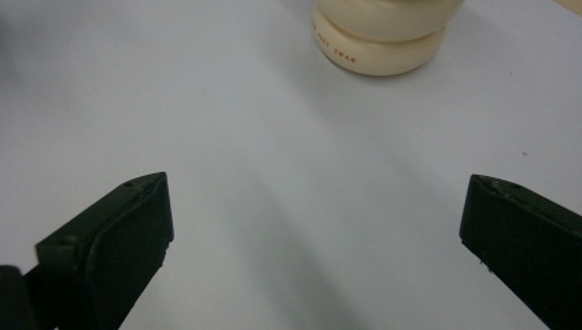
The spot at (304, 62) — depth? approximately 24 cm
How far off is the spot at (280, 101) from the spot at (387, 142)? approximately 8 cm
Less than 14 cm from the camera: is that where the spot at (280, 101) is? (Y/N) N
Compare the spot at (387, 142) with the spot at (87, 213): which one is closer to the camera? the spot at (87, 213)
